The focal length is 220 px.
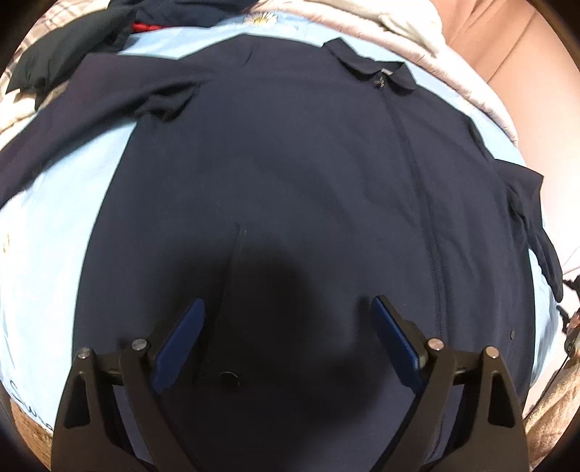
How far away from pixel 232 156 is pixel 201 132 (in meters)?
0.037

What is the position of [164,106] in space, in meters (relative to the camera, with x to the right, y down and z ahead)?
(-0.106, -0.110, 0.142)

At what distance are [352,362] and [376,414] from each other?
4.2cm

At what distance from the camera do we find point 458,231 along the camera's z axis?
169mm

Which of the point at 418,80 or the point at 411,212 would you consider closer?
the point at 411,212

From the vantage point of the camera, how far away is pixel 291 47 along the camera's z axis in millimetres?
235

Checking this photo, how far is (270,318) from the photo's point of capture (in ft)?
0.360

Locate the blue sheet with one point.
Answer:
[54,253]

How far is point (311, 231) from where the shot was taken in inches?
5.28

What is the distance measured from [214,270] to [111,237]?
0.074 meters

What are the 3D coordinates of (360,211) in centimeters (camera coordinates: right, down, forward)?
(4.8, -1.8, 14.9)

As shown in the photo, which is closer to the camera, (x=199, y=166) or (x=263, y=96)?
(x=199, y=166)

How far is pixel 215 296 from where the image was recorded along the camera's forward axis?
0.358ft

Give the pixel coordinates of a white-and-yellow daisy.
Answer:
[261,17]

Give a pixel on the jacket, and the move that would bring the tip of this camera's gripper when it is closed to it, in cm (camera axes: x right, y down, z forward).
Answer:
(290, 163), offset (0.0, -8.7, 2.1)

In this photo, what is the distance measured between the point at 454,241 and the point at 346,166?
122mm

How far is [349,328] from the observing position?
0.115 meters

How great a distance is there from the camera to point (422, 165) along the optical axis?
0.628 feet

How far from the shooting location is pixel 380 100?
0.749 feet

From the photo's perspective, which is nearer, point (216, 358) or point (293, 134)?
point (216, 358)
